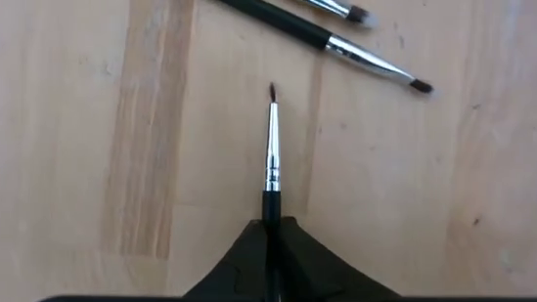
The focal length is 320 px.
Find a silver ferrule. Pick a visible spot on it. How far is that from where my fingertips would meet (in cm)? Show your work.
Where the fingertips would meet: pixel (265, 231), depth ≈ 10.9 cm
Silver ferrule: pixel (347, 50), depth ≈ 9.3 cm
Ahead = object depth - fingertip depth = 9.3 - 10.9 = -1.6 cm
Right of the fingertips ≈ 2.3 cm
Down from the fingertips ≈ -5.6 cm
Total distance = √(ahead² + right² + down²) = √((-1.6)² + 2.3² + (-5.6)²) = 6.3 cm
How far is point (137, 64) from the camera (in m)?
0.096
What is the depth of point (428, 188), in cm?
9.6
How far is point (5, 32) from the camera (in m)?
0.097
